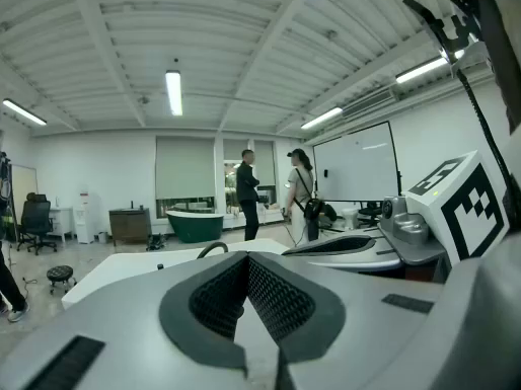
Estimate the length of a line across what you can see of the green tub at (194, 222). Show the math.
Physical size ≈ 107.0 cm
Opposite edges: (171, 225), (222, 229)
Size in the image = √((222 - 171)² + (229 - 225)²) = 51 px
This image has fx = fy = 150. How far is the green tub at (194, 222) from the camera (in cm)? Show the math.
Distance from the camera = focal length × physical size / size in the image = 150 × 107.0 / 51 = 314.7 cm
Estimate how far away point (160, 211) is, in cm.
349.4
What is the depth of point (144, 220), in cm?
273.1
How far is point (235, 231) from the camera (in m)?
3.789
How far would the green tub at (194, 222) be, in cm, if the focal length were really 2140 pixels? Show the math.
Distance from the camera = focal length × physical size / size in the image = 2140 × 107.0 / 51 = 4489.8 cm
